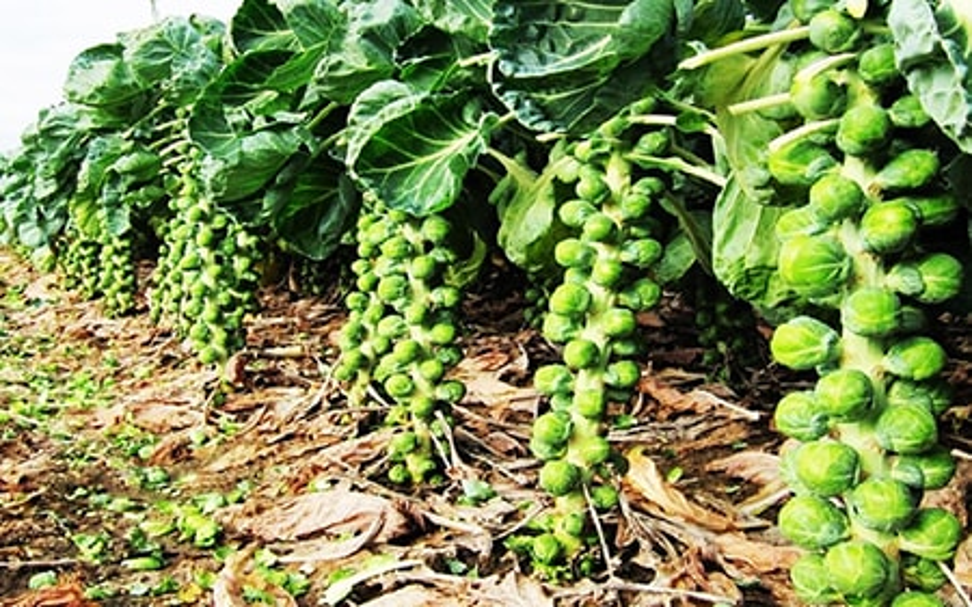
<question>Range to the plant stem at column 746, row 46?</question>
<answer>~94.2 cm</answer>
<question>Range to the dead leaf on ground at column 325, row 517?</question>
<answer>~123.4 cm</answer>
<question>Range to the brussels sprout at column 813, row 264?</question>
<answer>~83.9 cm</answer>
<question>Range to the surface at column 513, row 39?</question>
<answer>~97.6 cm</answer>
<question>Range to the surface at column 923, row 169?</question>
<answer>~83.1 cm</answer>
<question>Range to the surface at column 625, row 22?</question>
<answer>~97.4 cm</answer>
